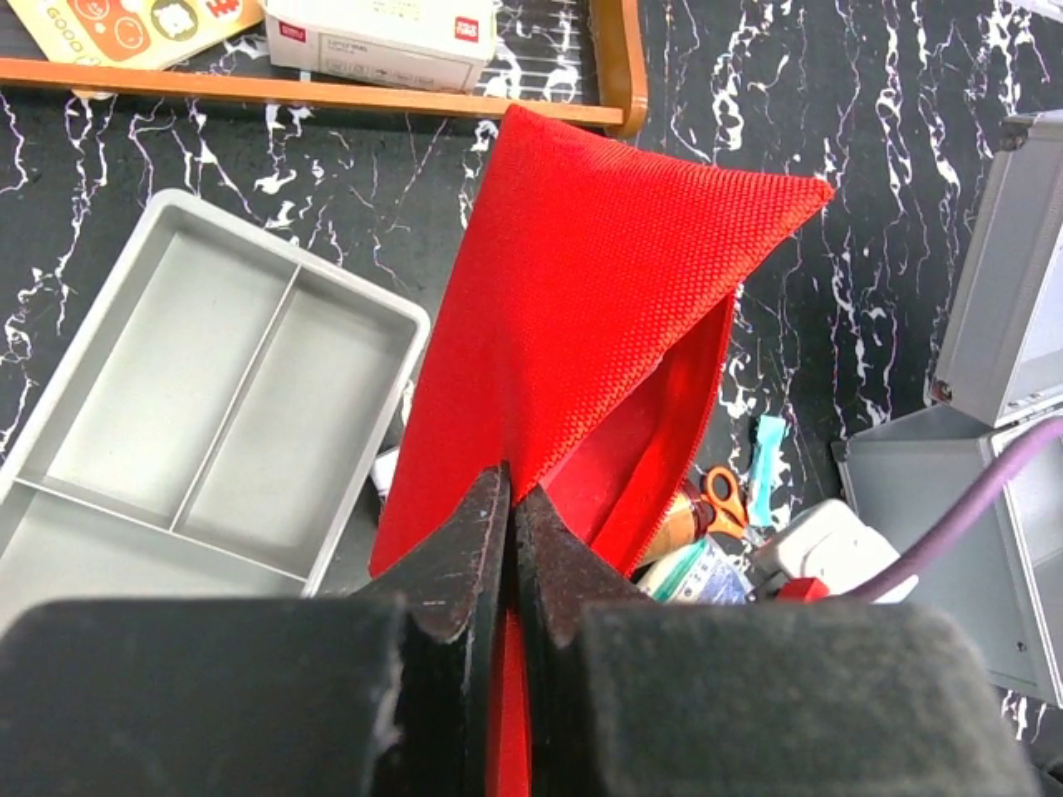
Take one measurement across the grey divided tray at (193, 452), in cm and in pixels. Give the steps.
Physical size ≈ 14.2 cm
Edge pixels: (47, 389), (340, 531)
Size in pixels = √((340 - 47)² + (531 - 389)²) = 326 px
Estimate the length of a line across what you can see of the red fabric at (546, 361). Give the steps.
Physical size ≈ 8.2 cm
Edge pixels: (437, 326), (707, 413)
Size in pixels = √((707 - 437)² + (413 - 326)²) = 284 px
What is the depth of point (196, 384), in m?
0.33
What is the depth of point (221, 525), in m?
0.33
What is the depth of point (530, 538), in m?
0.10
